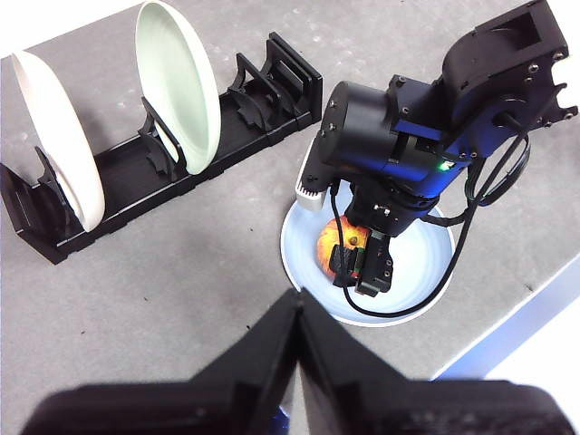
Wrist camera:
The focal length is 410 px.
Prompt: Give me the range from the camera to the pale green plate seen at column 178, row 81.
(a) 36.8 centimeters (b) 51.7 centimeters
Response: (b)

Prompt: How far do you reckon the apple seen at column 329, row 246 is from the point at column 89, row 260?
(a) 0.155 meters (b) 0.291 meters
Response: (b)

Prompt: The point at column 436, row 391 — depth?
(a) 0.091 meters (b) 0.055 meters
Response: (b)

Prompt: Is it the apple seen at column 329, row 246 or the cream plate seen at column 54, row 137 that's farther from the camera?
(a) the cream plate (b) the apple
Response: (b)

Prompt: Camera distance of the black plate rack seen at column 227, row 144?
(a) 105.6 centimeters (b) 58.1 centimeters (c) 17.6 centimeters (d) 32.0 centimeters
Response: (b)

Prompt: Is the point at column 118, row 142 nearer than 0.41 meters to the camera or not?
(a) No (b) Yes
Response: (a)

